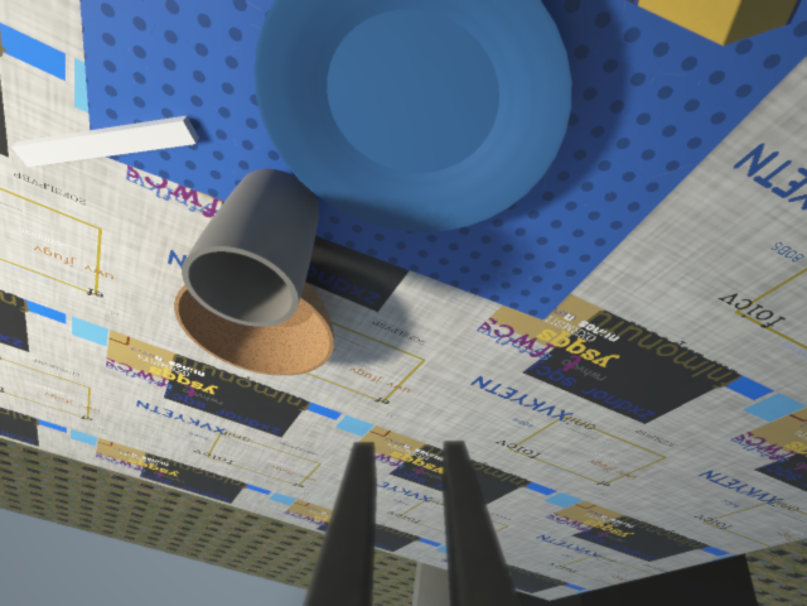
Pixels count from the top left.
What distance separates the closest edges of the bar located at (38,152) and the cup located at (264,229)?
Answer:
4.0 centimeters
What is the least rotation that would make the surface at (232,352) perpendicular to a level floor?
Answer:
19 deg
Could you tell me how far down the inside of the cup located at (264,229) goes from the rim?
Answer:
8.5 centimeters
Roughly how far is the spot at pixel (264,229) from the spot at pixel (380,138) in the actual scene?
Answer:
9.9 centimeters
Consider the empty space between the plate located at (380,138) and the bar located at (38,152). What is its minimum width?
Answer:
6.5 centimeters
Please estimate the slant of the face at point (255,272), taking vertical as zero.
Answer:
5 deg
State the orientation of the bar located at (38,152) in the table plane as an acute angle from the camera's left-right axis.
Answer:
13 deg
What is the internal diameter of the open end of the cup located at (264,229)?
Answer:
7.1 centimeters
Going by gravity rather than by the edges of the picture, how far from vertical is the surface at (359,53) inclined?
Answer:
90 deg
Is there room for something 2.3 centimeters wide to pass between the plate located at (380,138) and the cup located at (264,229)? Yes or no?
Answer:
No
